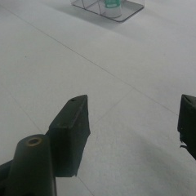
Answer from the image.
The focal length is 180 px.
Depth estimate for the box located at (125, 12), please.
Maybe 27.1 cm.
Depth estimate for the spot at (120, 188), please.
Maybe 12.6 cm.
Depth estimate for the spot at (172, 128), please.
Maybe 14.4 cm.
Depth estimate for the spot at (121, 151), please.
Maybe 14.2 cm.
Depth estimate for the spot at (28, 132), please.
Maybe 17.3 cm.
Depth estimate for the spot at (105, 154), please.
Maybe 14.4 cm.
